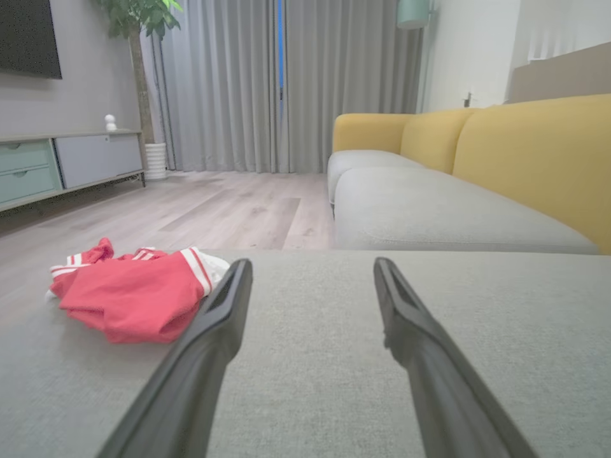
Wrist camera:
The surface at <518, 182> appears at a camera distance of 105 cm.
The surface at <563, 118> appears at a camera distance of 88 cm.
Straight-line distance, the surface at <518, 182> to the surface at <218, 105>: 337 cm.
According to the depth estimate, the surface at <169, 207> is 219 cm from the camera.
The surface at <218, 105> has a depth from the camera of 365 cm.
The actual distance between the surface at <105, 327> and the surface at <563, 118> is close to 118 cm.
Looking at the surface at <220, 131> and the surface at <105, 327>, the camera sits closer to the surface at <105, 327>.
